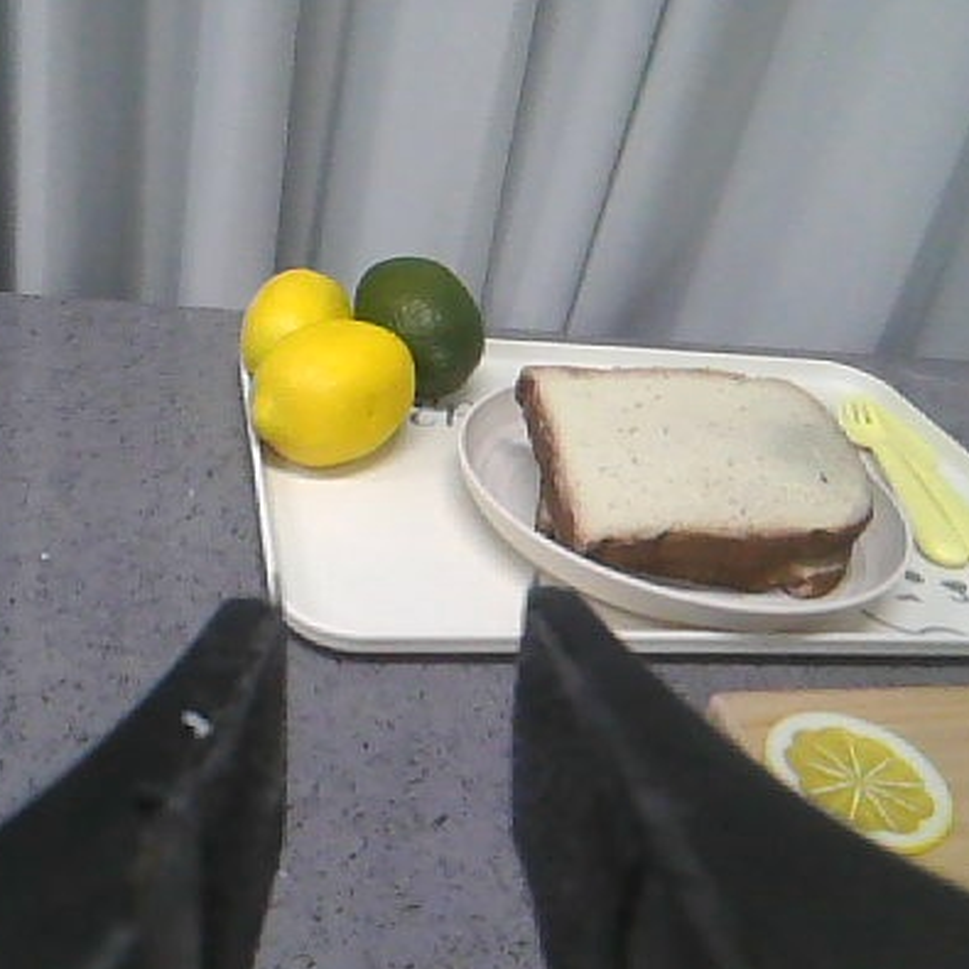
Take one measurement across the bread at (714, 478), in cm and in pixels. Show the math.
Physical size ~ 13.9 cm
Endpoints: (539, 464), (871, 492)
Apparent size = sqrt((871 - 539)**2 + (492 - 464)**2) = 333 px
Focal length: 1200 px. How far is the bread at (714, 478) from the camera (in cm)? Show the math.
Depth = focal length * physical size / apparent size = 1200 * 13.9 / 333 = 50.1 cm
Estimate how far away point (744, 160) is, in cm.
77.7
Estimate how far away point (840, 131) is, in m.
0.762
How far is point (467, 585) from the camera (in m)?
0.483
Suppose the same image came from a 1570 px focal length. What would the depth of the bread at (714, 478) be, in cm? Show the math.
Depth = focal length * physical size / apparent size = 1570 * 13.9 / 333 = 65.5 cm
